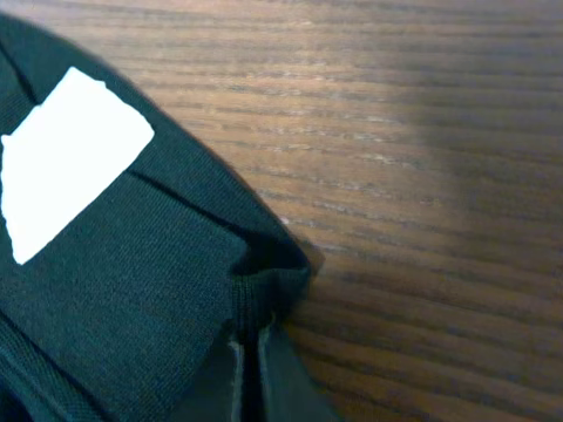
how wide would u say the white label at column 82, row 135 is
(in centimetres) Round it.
I'd say 6 centimetres.
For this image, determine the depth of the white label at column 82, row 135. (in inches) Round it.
Close to 5 inches.
